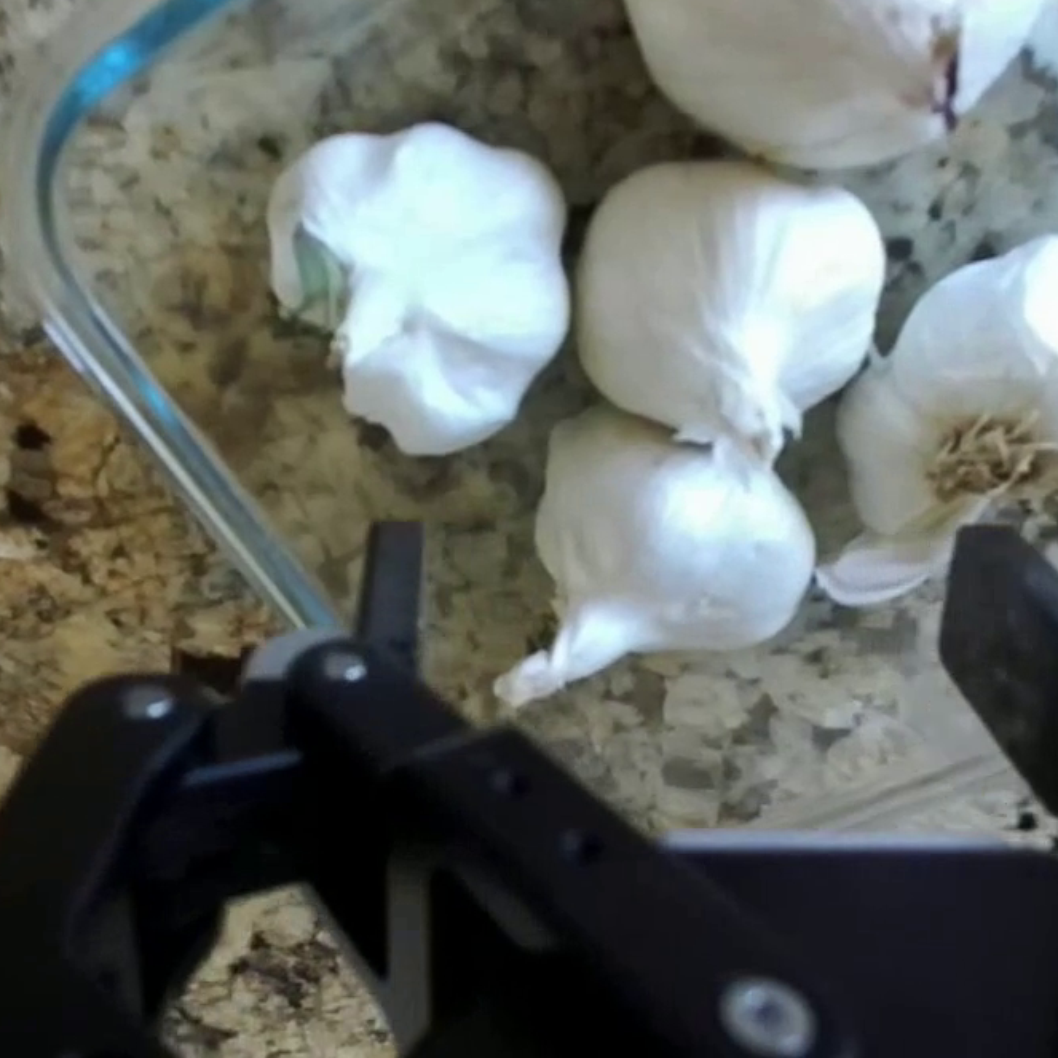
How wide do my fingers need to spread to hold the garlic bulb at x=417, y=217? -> 46 mm
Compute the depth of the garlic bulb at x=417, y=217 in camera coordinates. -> 173 mm
